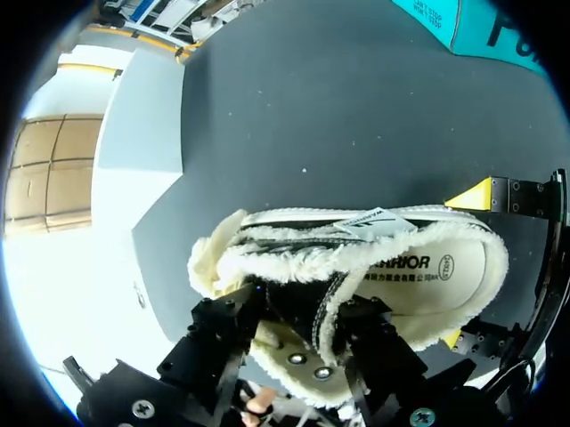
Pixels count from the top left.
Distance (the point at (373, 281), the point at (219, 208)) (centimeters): 18.1
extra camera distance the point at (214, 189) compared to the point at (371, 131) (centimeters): 8.4
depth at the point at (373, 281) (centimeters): 11.9
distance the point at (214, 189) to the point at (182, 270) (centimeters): 16.1
